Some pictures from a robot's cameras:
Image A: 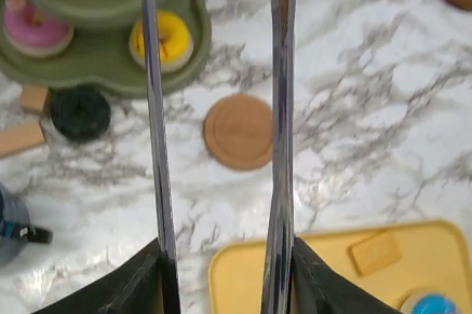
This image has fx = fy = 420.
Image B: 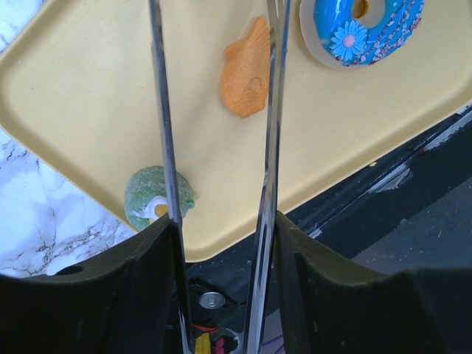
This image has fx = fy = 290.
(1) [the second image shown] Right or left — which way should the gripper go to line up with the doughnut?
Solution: Right.
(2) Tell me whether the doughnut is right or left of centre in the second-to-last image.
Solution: Left.
